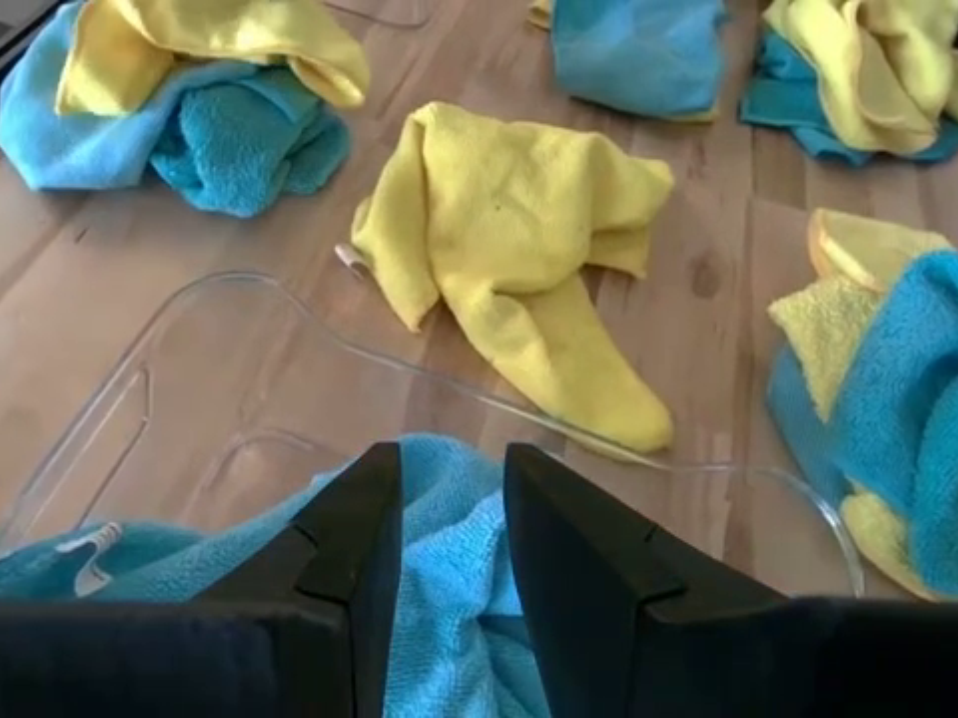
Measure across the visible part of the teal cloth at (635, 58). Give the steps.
True span ≈ 12.4 cm
Edges: (553, 58), (723, 58)
Span in pixels = 723 - 553 = 170 px
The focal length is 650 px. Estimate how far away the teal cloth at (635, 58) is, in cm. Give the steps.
Distance = focal length × true span / span in pixels = 650 × 12.4 / 170 = 47.4 cm
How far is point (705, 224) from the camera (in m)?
0.444
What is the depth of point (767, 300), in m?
0.415
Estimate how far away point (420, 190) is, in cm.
38.8
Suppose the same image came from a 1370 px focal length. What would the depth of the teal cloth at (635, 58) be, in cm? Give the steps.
Distance = focal length × true span / span in pixels = 1370 × 12.4 / 170 = 99.9 cm
